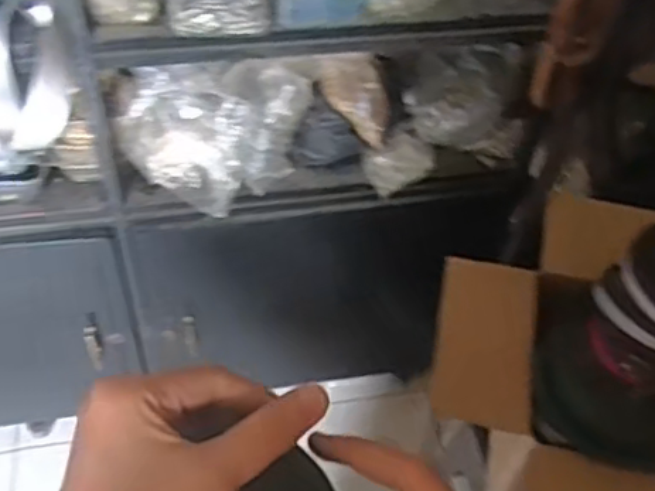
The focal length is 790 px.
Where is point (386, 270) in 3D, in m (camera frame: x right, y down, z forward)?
(0.130, 0.055, 1.727)

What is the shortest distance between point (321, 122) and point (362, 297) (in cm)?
77.8

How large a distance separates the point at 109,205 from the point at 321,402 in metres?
0.73

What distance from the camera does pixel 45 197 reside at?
1.01 meters

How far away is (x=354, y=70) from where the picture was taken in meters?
0.99

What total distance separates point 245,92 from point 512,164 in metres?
0.39

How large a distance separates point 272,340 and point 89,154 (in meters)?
0.92

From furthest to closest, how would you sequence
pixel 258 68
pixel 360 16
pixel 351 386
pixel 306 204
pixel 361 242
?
pixel 361 242
pixel 351 386
pixel 306 204
pixel 258 68
pixel 360 16

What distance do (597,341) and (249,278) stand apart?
3.743ft

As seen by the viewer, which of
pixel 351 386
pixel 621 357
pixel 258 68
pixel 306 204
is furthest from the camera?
pixel 351 386

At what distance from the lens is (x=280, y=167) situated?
105.9 cm

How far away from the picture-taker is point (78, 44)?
81.5 centimetres

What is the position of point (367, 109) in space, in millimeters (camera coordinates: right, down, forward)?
(51, -175, 1010)

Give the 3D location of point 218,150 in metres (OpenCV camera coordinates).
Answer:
(-0.133, -0.116, 0.969)

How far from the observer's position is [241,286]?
1.84 m

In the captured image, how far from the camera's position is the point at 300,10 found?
2.783ft

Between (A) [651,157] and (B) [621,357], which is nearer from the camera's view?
(B) [621,357]

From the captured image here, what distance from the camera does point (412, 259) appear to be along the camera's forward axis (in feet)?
5.56

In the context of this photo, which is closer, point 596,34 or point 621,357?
point 621,357

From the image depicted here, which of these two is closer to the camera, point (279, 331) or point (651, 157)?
point (651, 157)

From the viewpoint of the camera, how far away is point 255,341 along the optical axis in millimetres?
1835

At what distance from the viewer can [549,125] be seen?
3.480 feet

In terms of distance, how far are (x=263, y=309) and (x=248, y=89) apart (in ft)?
2.96
